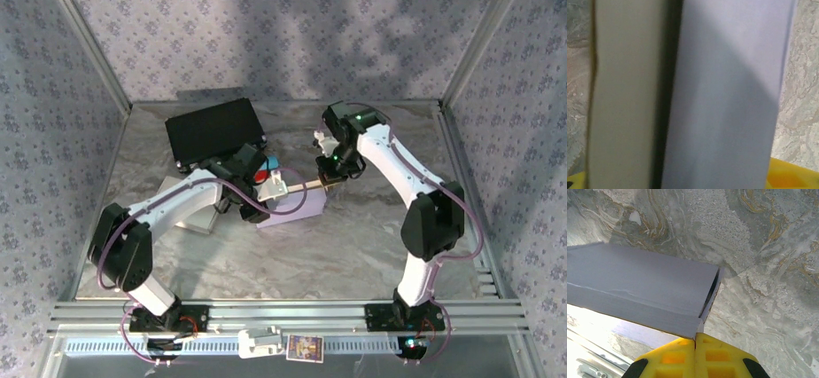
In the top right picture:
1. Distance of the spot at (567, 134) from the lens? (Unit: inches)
7.7 in
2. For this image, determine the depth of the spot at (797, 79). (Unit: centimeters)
18.4 cm
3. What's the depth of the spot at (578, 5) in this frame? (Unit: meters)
0.179 m
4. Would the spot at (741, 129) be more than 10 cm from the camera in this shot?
No
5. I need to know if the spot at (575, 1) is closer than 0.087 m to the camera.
No
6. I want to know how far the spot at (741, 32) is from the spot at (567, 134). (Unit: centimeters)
20.4 cm
